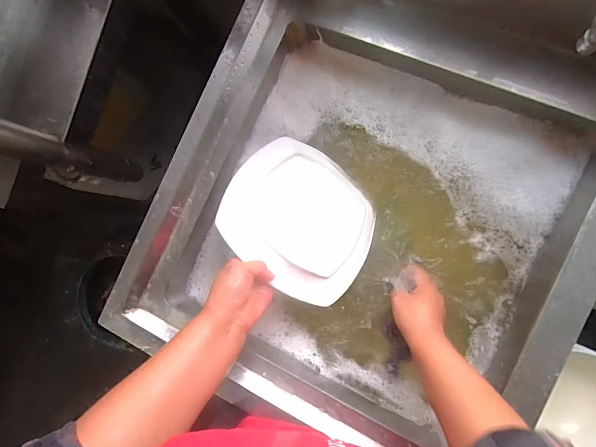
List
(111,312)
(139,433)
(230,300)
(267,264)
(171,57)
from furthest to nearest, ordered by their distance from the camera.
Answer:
1. (171,57)
2. (111,312)
3. (267,264)
4. (230,300)
5. (139,433)

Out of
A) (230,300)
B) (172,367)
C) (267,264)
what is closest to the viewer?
(172,367)

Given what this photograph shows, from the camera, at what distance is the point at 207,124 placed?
1.735 feet

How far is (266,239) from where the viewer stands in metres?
0.47

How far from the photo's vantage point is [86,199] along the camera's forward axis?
1.81 m

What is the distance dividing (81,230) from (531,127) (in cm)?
209.5

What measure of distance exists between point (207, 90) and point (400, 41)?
328 mm

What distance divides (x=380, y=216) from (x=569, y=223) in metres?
0.28

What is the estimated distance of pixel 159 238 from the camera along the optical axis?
1.758ft

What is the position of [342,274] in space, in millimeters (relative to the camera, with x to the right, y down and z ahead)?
(68, 78, 509)

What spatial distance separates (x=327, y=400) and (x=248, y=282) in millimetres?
212

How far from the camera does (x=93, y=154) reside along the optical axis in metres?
0.54

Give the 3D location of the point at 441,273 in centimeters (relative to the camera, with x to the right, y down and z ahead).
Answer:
(23.5, 8.2, 54.5)

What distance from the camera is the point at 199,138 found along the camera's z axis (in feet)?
1.74

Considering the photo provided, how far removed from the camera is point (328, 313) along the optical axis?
1.880 feet

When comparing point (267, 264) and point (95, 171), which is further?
point (95, 171)

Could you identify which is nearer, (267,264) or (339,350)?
(267,264)

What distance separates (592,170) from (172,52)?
0.96 meters

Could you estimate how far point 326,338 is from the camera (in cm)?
56.8

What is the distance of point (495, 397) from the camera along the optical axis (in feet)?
1.23

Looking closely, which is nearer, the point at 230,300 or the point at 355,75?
the point at 230,300

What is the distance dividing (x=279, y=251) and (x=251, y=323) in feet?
0.34

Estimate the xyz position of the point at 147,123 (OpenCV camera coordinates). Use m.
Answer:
(-0.455, -0.302, 1.008)
